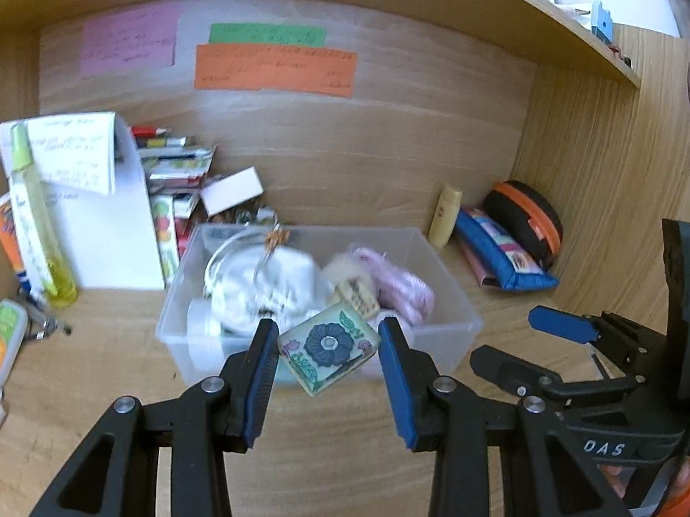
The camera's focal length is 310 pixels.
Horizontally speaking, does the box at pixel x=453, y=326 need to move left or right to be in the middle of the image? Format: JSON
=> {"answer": "left"}
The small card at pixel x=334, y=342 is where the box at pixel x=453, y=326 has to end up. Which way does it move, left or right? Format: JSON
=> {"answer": "left"}
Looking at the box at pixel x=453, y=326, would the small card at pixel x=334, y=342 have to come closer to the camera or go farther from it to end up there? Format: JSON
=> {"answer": "farther"}
